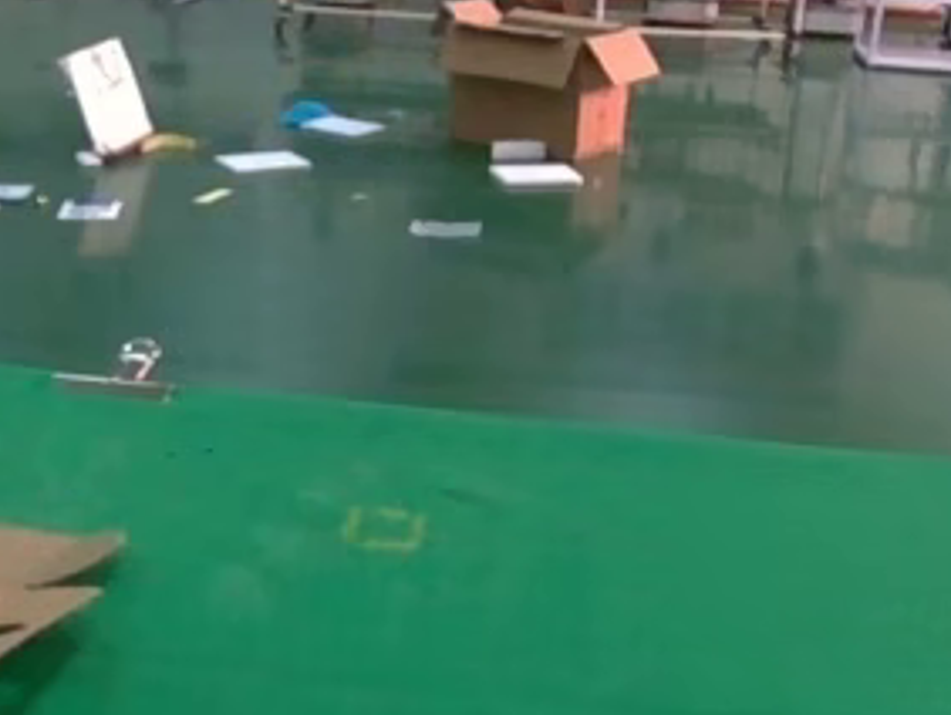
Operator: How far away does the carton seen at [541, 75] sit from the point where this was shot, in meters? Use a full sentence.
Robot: The z-distance from the camera to the carton seen at [541, 75] is 4.399 m.
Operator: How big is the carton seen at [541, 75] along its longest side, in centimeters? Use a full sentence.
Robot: At its longest, the carton seen at [541, 75] measures roughly 64.8 cm.
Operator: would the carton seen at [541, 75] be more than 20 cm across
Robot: Yes
